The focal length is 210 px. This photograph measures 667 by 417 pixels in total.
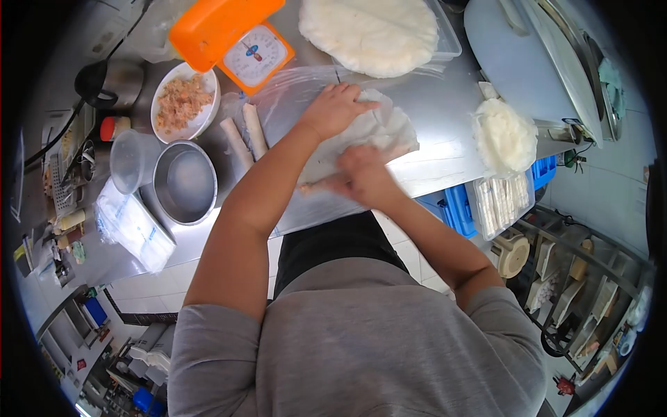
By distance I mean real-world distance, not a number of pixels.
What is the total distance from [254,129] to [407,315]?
0.384m

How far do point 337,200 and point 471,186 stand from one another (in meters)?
0.504

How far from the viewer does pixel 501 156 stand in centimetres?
39.7

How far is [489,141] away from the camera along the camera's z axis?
39.6 centimetres

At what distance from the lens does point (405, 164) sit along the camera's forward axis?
1.370 feet

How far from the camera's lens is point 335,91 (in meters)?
0.339

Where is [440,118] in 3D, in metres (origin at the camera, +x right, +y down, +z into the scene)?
(0.232, -0.212, 0.401)

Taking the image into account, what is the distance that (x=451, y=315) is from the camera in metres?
0.182

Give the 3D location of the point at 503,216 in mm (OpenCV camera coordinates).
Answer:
(645, 11, 635)

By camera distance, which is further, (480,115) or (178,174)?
(480,115)

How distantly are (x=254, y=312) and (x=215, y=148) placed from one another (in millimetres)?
345

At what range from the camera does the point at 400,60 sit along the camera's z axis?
30.9 cm

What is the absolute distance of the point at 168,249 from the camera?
42.7 centimetres

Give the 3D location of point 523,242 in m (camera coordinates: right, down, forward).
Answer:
(1.255, 0.193, 1.003)

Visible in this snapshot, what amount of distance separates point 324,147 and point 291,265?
24.5cm

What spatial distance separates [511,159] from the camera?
41.6 centimetres

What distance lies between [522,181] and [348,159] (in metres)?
0.795

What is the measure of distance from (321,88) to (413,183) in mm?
272

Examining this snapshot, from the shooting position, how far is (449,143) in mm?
420
